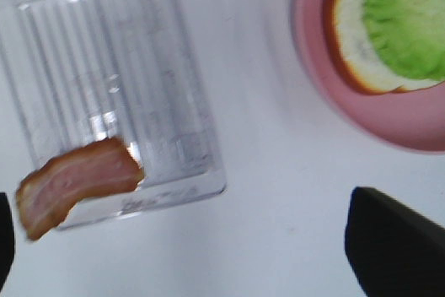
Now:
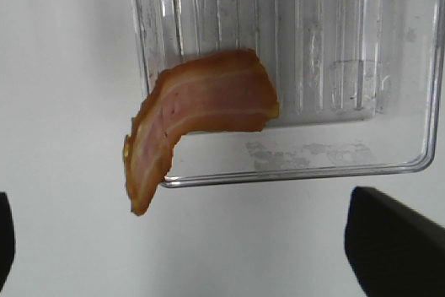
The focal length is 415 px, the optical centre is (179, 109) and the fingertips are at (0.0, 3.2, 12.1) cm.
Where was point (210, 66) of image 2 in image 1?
[90, 151]
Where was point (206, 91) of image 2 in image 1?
[91, 169]
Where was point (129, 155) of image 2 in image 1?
[19, 201]
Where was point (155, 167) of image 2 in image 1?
[48, 216]
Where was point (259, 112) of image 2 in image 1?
[130, 178]
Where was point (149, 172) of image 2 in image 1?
[42, 218]
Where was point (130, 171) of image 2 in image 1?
[21, 212]
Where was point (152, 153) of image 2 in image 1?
[44, 206]
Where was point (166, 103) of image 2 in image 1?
[58, 178]
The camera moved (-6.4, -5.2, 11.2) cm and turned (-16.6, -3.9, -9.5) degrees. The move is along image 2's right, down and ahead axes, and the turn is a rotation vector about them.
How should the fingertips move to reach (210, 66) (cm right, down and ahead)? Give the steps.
Same point in image 1: (90, 151)
Lens distortion: small
With the camera's turn undone = (90, 151) rotated by (16.6, 3.9, 9.5) degrees = (122, 17)
Shift in x = 122 - 210 = -88 px
Pixels from centre = 122 - 179 = -57 px
Depth = (focal length × move right - pixels from centre × move ahead) / shift = (415 × (-6.4) - (-57) × 11.2) / (-88) = (-2656 - (-638.4)) / (-88) = -2017.6 / (-88) = 22.9 cm
Right of the camera = (x - centre x) × depth / focal length = (210 - 179) × 22.9 / 415 = 1.7 cm
Down from the camera = (y - centre y) × depth / focal length = (66 - 109) × 22.9 / 415 = -2.4 cm
From the fingertips = (right, down, depth) - fingertips = (1.7, -2.4, 22.9) - (0.0, 3.2, 12.1) = (1.7, -5.6, 10.8) cm
If I closed now, would that point be between the fingertips? no
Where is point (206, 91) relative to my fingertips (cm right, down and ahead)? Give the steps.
Same point in image 1: (91, 169)
Lens distortion: small
With the camera's turn undone = (91, 169) rotated by (16.6, 3.9, 9.5) degrees = (121, 35)
Shift in x = 121 - 206 = -85 px
Pixels from centre = 121 - 179 = -58 px
Depth = (focal length × move right - pixels from centre × move ahead) / shift = (415 × (-6.4) - (-58) × 11.2) / (-85) = (-2656 - (-649.6)) / (-85) = -2006.4 / (-85) = 23.6 cm
Right of the camera = (x - centre x) × depth / focal length = (206 - 179) × 23.6 / 415 = 1.5 cm
Down from the camera = (y - centre y) × depth / focal length = (91 - 109) × 23.6 / 415 = -1.0 cm
From the fingertips = (right, down, depth) - fingertips = (1.5, -1.0, 23.6) - (0.0, 3.2, 12.1) = (1.5, -4.2, 11.5) cm
If I closed now, would that point be between the fingertips? no
